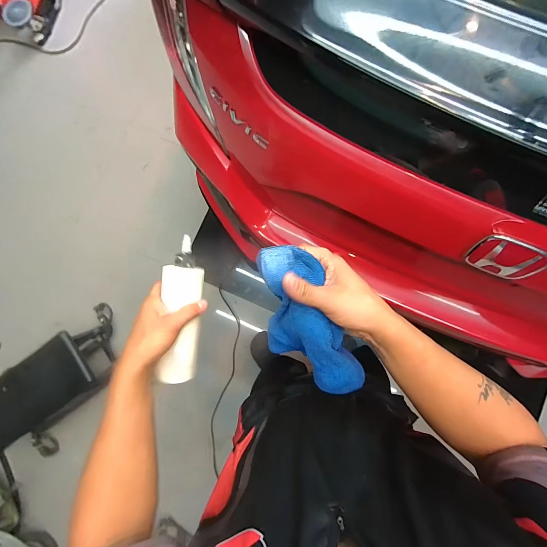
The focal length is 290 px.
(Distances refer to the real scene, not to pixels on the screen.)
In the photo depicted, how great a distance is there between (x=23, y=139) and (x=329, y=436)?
2.324m

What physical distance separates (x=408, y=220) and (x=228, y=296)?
105.5 centimetres

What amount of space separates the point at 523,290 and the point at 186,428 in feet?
4.279

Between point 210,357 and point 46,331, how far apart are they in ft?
2.947

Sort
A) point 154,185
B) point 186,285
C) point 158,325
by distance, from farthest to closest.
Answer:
1. point 154,185
2. point 186,285
3. point 158,325

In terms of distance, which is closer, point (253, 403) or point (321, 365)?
point (321, 365)

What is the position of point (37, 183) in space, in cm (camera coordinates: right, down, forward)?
(-137.6, -52.7, 177.0)

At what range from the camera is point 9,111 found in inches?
69.84

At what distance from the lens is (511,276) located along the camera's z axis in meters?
0.451

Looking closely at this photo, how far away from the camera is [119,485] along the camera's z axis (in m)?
0.332

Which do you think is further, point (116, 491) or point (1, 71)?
point (1, 71)

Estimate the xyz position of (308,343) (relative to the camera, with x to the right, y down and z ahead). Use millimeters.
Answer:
(43, 83, 336)

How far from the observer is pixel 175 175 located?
161.0 cm

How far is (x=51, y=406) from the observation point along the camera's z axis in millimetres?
1146

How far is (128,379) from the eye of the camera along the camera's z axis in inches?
14.63

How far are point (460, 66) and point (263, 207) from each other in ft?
1.575

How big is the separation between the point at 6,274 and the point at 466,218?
2058mm

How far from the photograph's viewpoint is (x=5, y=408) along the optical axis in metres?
1.113

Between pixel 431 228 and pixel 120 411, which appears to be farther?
pixel 431 228

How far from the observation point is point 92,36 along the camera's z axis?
1.655 meters

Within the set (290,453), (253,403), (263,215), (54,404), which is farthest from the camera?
(54,404)

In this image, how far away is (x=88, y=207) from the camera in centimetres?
172.9

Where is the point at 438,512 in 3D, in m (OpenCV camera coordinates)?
(0.130, 0.188, 0.213)
